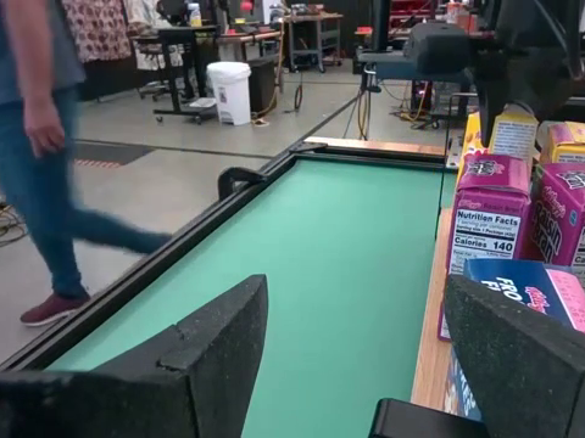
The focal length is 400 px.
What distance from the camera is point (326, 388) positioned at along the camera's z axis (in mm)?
311

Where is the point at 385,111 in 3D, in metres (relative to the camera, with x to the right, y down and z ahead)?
(0.828, -0.955, 3.451)

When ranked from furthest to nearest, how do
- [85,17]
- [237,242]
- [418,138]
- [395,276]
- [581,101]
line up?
[85,17] → [418,138] → [581,101] → [237,242] → [395,276]

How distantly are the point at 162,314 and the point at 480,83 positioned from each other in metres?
0.358

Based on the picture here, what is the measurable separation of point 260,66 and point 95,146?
4.908 feet

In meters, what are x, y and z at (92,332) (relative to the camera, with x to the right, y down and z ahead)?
(-0.190, 0.109, 0.387)

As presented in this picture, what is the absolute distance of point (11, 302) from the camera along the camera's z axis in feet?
5.296

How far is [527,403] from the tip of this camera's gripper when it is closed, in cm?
5.0

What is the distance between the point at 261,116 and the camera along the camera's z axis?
139.43 inches

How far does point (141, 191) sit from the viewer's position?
7.669ft

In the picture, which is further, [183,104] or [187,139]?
[183,104]

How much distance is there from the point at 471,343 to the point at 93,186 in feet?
8.813

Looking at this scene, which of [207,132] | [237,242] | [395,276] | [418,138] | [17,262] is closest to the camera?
[395,276]

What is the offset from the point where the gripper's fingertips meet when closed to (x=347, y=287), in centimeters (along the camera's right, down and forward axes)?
(4.1, 5.3, 30.7)

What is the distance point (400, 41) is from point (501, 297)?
106.3 cm

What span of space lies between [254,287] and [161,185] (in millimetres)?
2446

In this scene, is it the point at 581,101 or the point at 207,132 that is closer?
the point at 581,101

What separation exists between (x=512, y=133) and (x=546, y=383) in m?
0.305

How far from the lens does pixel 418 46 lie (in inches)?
11.13

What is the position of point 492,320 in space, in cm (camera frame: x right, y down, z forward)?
(4.1, 2.1, 7.7)

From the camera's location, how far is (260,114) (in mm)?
3541

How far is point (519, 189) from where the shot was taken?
0.215 m

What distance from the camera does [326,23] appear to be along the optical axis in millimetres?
4354

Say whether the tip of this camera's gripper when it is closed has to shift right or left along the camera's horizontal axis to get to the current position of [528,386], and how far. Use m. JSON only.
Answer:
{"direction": "right", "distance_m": 0.023}

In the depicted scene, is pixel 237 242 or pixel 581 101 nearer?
pixel 237 242

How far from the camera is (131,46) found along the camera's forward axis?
13.446 feet

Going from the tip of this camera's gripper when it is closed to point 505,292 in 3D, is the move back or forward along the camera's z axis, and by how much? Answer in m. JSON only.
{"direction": "forward", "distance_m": 0.036}
